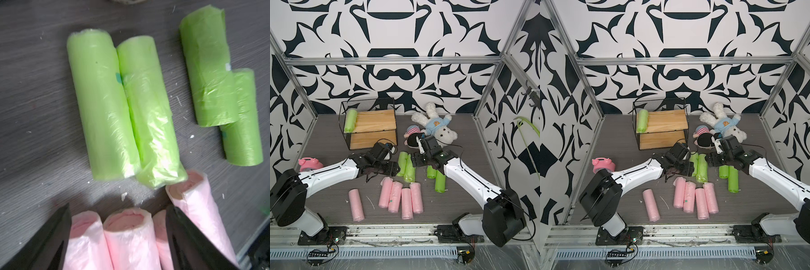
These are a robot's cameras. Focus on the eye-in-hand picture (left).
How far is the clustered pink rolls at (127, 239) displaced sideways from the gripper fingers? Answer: Looks like 1.1cm to the right.
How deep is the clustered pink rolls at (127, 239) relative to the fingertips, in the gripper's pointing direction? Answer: The clustered pink rolls at (127, 239) is 2.4cm ahead.
